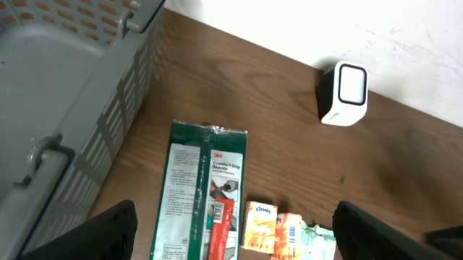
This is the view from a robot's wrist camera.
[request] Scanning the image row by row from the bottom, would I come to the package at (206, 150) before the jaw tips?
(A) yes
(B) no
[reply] B
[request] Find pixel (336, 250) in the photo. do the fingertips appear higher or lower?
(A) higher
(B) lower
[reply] A
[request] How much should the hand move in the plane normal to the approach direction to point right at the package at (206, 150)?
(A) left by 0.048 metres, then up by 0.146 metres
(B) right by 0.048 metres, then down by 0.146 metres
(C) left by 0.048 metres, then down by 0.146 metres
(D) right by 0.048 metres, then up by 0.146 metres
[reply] C
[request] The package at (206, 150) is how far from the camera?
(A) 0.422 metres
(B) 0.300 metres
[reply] A
